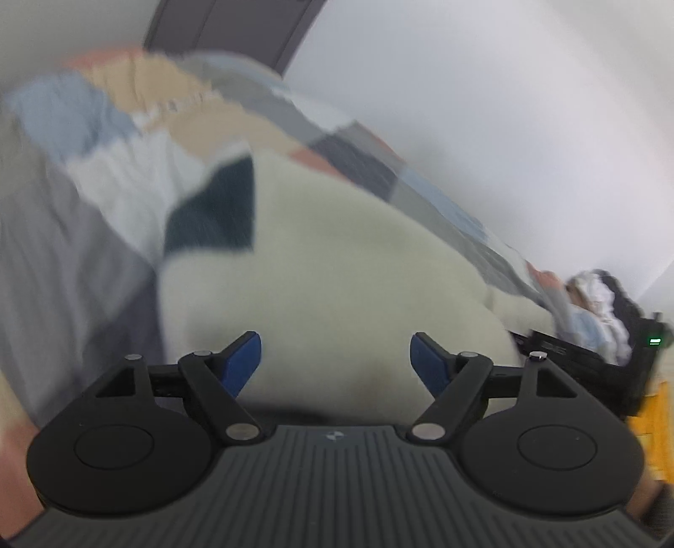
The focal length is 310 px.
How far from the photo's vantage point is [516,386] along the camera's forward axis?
0.273ft

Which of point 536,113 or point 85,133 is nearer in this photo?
point 85,133

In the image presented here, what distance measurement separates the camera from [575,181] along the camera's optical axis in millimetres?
1049

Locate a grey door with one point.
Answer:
(236, 25)

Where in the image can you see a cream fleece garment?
(337, 261)

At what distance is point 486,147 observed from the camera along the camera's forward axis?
1.129 m

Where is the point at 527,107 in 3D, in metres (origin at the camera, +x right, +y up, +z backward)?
(0.764, 0.638, -0.980)

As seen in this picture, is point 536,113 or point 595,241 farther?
point 595,241

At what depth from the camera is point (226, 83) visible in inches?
23.38

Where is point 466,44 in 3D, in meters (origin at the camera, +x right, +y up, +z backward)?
(0.507, 0.866, -0.929)

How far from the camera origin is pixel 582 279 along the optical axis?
1.206 m

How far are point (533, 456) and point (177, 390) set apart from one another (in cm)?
10.1

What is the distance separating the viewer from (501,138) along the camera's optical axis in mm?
1086

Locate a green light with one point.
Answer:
(655, 341)

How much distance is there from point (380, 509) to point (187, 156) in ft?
1.370

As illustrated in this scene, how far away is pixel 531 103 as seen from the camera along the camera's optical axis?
3.155 feet

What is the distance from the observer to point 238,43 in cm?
117.1

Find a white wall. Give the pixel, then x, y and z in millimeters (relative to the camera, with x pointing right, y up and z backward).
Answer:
(505, 105), at (673, 643, -1010)

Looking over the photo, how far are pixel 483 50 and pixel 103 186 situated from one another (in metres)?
1.299

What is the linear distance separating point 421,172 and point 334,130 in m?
0.659

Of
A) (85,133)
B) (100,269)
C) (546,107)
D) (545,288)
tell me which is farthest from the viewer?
(546,107)

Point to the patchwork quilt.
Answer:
(236, 109)
